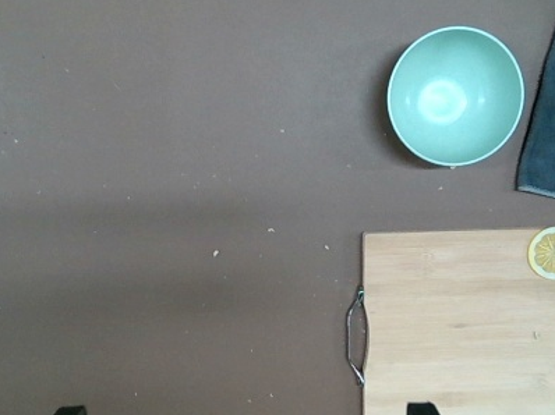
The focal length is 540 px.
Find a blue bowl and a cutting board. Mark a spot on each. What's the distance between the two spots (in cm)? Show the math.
Blue bowl: pixel (456, 81), depth ≈ 55.5 cm
Cutting board: pixel (472, 336), depth ≈ 59.6 cm
Difference across the image ≈ 27.4 cm
Depth difference = 59.6 - 55.5 = 4.1 cm
Straight-line distance = √(difference across the image² + depth difference²) = √(27.4² + 4.1²) = 27.7 cm
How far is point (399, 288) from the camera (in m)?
0.588
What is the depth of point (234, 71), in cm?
56.6
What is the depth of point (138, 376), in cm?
61.5
